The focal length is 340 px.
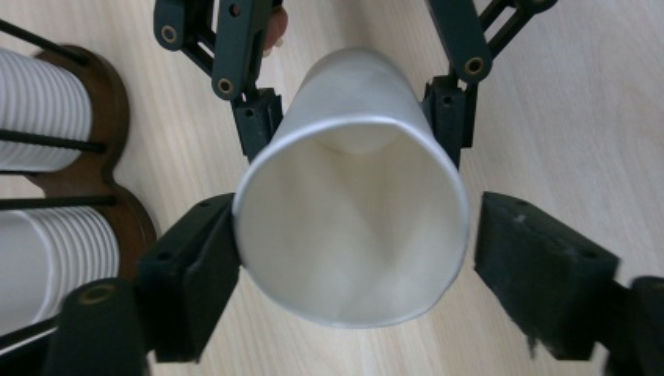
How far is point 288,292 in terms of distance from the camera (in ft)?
0.294

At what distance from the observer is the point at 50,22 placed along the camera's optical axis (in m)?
0.260

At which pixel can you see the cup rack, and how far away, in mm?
(118,101), 233 mm

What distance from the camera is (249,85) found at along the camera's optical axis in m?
0.096

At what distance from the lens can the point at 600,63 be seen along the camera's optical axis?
175 millimetres

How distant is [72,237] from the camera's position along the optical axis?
0.204 m

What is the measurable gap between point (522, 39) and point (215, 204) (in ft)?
0.609

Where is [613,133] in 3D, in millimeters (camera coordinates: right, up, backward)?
(144, 28, -173)

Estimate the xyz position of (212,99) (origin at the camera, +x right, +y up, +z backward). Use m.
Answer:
(-0.080, 0.059, -0.227)

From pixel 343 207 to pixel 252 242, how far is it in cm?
5.0

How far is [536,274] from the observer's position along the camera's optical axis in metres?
0.071

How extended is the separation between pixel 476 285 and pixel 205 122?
19.6cm

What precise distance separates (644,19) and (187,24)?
0.707 ft

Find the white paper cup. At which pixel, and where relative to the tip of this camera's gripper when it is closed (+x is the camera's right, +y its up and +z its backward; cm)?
(353, 204), offset (-0.1, 0.1, -2.0)

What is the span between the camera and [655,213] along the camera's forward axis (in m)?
0.169

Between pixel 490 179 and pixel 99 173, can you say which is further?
pixel 99 173

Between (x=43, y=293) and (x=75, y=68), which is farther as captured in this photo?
(x=75, y=68)

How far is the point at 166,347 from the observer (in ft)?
0.220

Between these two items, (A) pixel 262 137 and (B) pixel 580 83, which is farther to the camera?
(B) pixel 580 83
